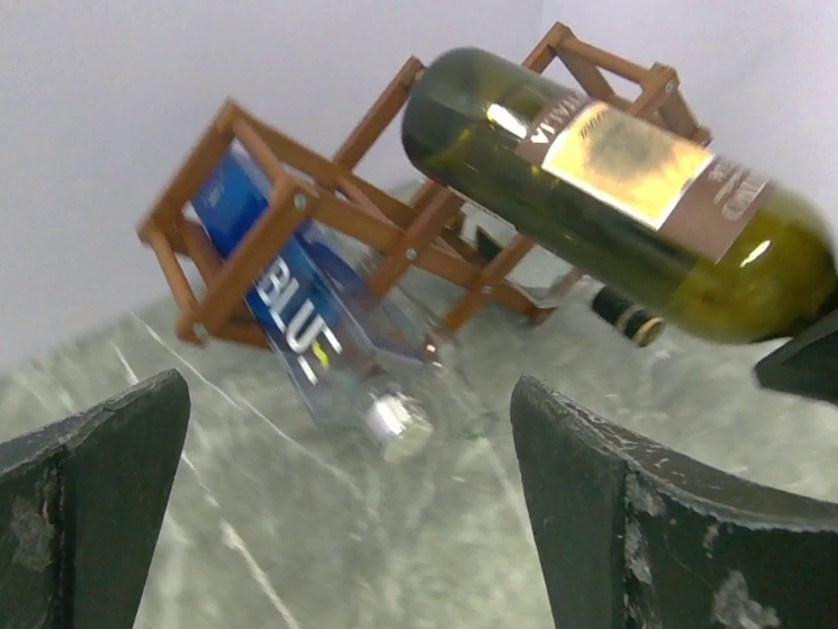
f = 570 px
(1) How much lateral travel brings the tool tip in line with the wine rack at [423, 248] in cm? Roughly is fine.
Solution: right 4 cm
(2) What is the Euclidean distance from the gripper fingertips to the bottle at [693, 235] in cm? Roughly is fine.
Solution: 17 cm
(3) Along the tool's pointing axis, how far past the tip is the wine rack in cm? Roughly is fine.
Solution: 22 cm
